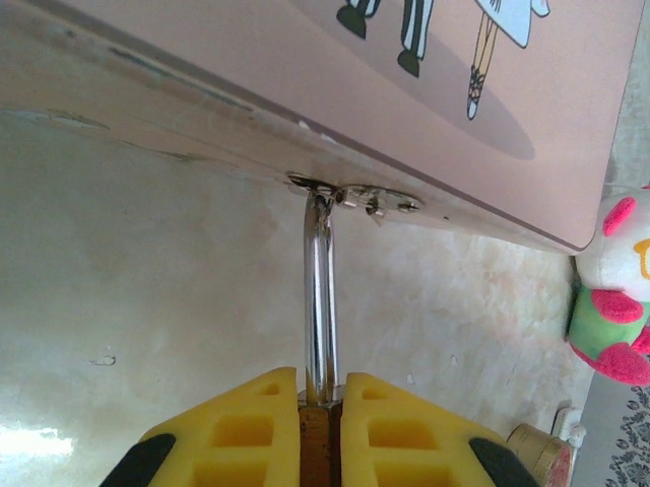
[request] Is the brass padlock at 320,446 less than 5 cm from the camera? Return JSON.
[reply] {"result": false}
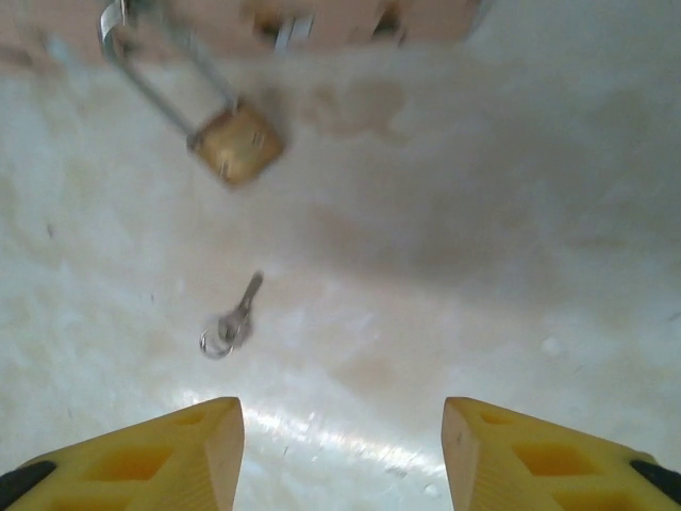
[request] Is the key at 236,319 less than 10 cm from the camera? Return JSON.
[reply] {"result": false}
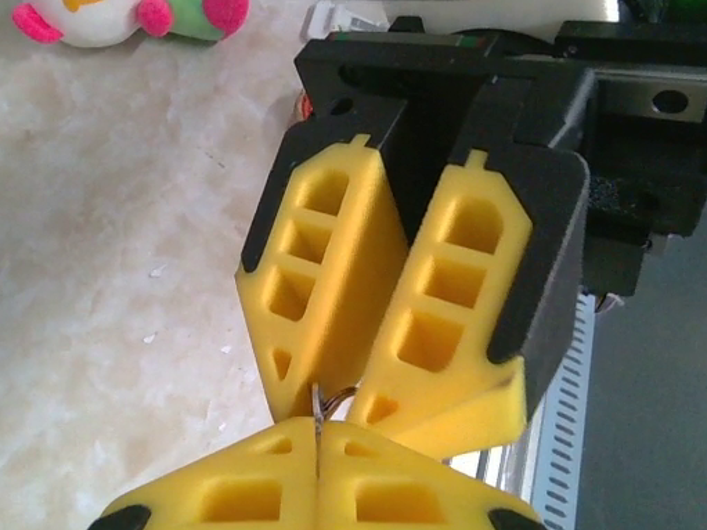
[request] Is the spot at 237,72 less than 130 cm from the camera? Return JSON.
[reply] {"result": true}
